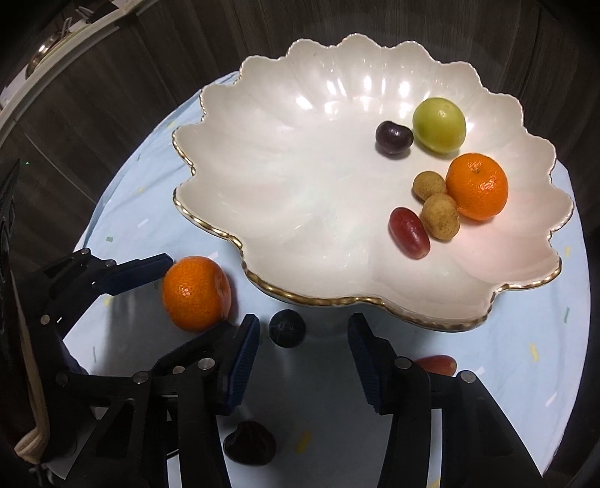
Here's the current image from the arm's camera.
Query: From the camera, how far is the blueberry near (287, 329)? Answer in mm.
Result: Approximately 122 mm.
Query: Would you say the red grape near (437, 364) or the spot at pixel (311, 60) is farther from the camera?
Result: The spot at pixel (311, 60).
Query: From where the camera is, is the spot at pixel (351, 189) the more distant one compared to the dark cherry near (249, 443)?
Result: Yes.
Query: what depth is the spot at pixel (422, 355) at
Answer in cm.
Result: Approximately 11.3 cm.
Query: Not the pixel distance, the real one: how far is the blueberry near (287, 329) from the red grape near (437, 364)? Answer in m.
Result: Approximately 0.086 m.
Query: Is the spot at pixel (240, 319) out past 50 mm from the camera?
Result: Yes.
